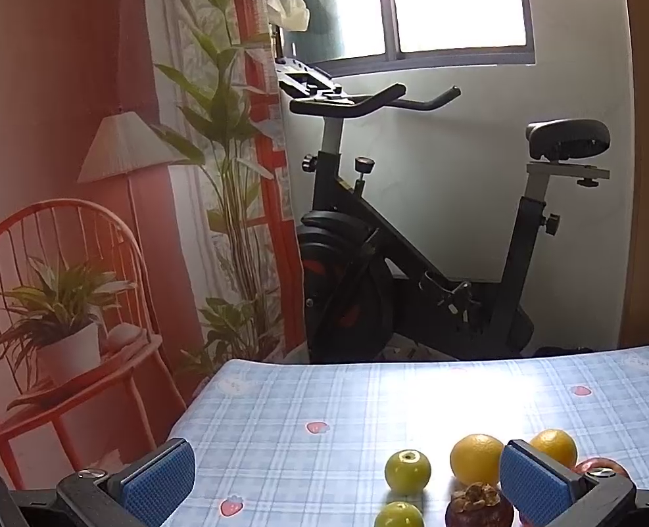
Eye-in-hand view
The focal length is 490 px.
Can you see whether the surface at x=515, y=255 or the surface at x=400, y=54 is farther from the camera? the surface at x=400, y=54
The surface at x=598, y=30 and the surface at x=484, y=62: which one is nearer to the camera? the surface at x=598, y=30
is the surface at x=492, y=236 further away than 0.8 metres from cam yes
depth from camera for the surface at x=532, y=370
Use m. 0.64 metres
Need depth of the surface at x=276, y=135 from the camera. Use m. 1.27 metres
